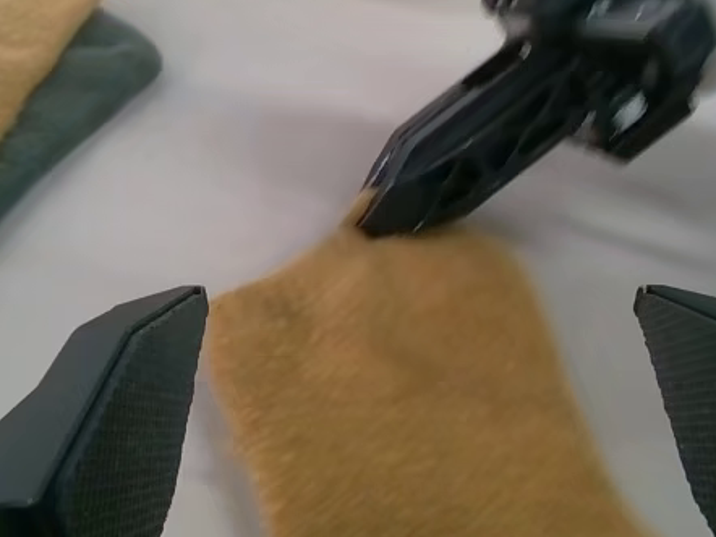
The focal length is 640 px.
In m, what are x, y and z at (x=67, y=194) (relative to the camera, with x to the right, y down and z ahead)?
(-0.091, -0.023, 0.199)

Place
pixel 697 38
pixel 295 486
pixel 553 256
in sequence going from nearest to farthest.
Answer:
pixel 295 486 < pixel 697 38 < pixel 553 256

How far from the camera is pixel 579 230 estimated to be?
21.3cm

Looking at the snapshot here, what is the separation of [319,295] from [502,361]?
0.05 m

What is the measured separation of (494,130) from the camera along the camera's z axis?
6.81 inches

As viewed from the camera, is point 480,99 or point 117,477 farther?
point 480,99

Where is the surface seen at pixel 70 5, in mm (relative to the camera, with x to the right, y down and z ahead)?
(-104, -95, 228)

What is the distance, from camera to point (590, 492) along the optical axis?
0.14m

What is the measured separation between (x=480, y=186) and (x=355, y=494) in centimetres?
9.2

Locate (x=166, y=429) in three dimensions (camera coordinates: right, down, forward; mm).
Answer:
(-25, 21, 84)

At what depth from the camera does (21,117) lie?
0.19m

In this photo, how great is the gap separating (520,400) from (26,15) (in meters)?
0.21

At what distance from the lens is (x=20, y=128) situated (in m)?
0.19

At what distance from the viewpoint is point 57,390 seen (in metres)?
0.07

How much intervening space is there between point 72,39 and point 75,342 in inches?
7.32

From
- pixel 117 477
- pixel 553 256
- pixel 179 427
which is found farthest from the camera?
pixel 553 256

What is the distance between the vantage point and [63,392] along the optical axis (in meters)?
0.07

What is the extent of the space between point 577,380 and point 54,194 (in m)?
0.16

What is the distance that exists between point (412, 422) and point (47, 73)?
16.5cm

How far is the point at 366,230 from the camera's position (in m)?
0.18

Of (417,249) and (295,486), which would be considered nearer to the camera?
(295,486)

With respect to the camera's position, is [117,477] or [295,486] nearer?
[117,477]

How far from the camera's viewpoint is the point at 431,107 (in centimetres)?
18.8
